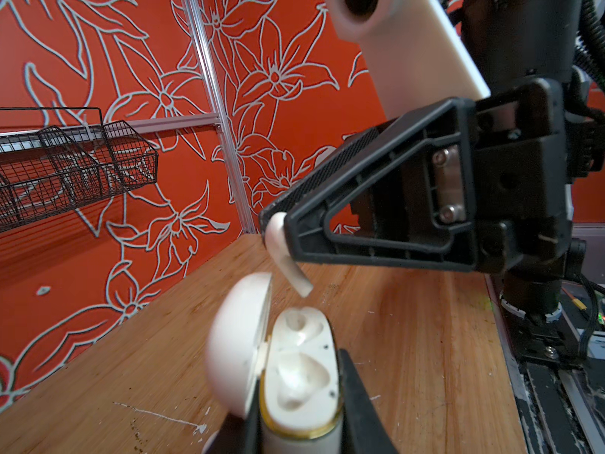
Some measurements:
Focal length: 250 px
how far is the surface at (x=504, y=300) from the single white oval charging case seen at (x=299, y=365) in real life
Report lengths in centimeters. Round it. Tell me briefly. Estimated: 46 cm.
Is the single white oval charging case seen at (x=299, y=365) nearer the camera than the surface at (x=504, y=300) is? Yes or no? yes
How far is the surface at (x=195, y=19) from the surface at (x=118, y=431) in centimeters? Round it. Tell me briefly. Close to 96 cm.
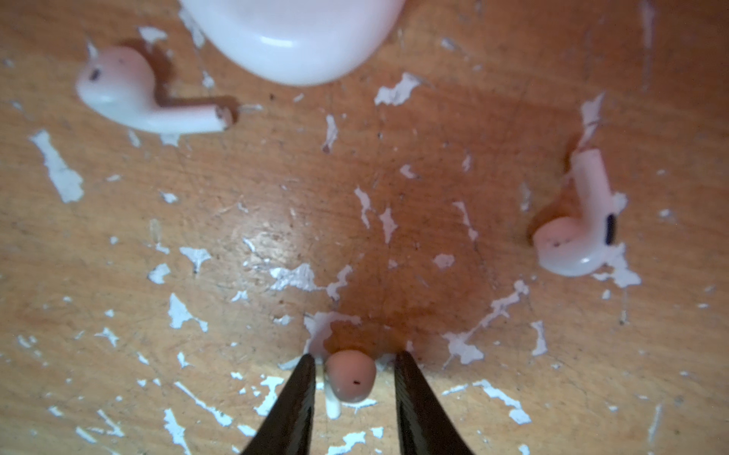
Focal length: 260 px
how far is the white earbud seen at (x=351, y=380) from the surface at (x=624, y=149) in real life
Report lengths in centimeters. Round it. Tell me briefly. Estimated: 10 cm.
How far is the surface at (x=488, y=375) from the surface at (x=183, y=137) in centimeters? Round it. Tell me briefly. Close to 13 cm.
